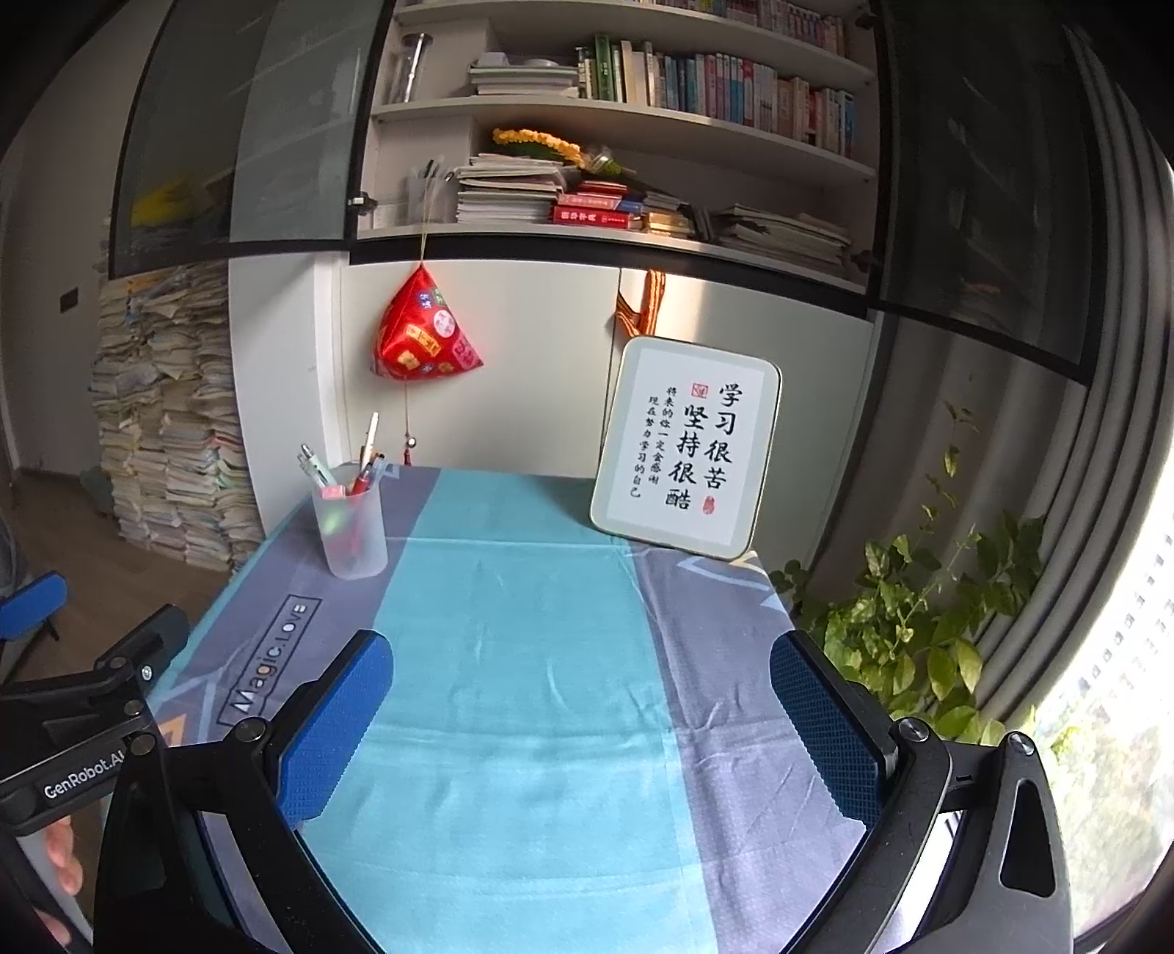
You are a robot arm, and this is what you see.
Find the distance between the pens @ (x=370, y=437) and the plant @ (x=910, y=624).

720 mm.

The framed calligraphy board @ (x=687, y=448) width?

194 mm.

The plant @ (x=910, y=624) — depth?

503 mm.

Is the framed calligraphy board @ (x=687, y=448) nearer the camera than the pens @ (x=370, y=437), or is it the reverse?

The pens.

